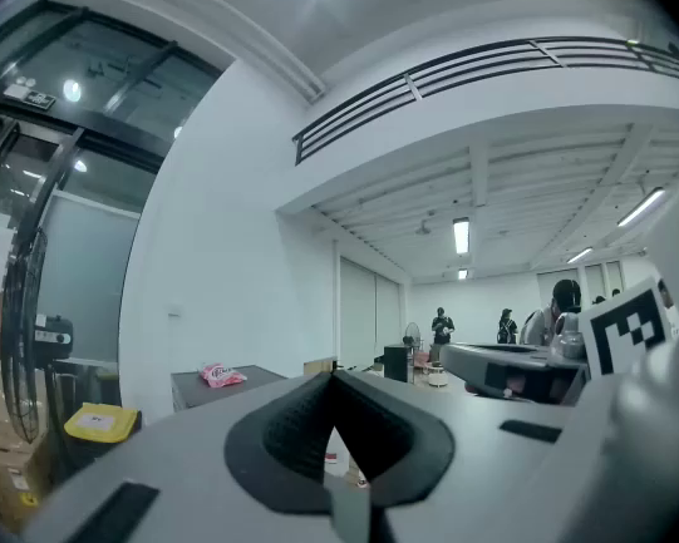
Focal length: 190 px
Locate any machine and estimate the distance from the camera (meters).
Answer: (236, 385), 0.8 m
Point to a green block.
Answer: green block not visible
